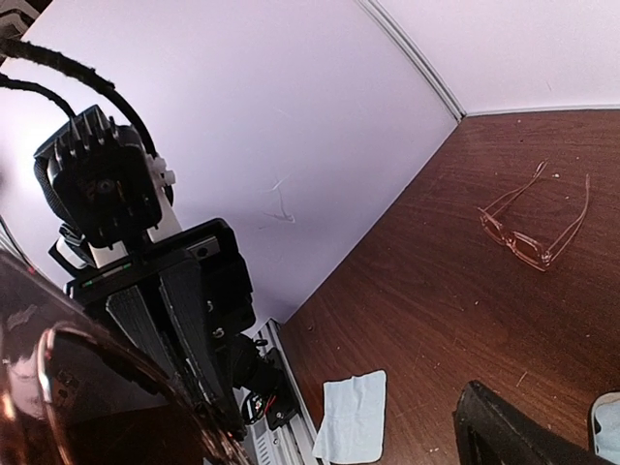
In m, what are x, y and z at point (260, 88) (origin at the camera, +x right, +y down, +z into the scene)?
(-0.118, -0.303, 0.657)

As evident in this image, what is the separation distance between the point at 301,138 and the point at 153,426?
26.90 inches

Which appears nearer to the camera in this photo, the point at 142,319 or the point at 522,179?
the point at 142,319

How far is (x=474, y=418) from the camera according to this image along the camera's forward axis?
0.263 feet

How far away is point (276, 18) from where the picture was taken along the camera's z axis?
0.631 meters

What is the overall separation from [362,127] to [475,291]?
481 millimetres

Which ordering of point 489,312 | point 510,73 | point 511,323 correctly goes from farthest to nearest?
point 510,73, point 489,312, point 511,323

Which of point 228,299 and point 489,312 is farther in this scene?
point 489,312

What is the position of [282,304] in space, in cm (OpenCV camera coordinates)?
(-7.8, 17.9, 77.0)

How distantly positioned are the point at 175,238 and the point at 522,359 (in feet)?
1.143

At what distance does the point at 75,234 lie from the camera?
22.4 cm

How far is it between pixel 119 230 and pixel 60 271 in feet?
2.300

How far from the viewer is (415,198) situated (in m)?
0.680

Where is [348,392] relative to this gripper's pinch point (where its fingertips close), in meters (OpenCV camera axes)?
(0.047, 0.183, 0.346)

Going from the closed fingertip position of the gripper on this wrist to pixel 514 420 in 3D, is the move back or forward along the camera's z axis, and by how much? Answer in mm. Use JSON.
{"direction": "back", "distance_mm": 30}

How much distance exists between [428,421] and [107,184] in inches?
15.03

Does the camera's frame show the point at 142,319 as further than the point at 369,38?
No

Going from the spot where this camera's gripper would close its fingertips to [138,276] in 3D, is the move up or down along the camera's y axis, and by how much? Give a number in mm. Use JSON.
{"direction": "up", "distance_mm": 32}

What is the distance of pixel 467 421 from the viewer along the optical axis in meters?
0.084

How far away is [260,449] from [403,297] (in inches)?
13.94

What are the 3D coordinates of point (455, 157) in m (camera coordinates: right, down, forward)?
(0.306, -0.157, 0.660)

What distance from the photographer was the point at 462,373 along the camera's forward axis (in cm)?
33.3

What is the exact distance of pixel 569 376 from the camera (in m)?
0.232

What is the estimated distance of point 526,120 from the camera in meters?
0.543

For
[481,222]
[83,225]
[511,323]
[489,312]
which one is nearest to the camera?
[83,225]

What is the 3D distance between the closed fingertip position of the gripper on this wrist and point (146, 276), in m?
0.099

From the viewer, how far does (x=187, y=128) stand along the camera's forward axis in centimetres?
62.9
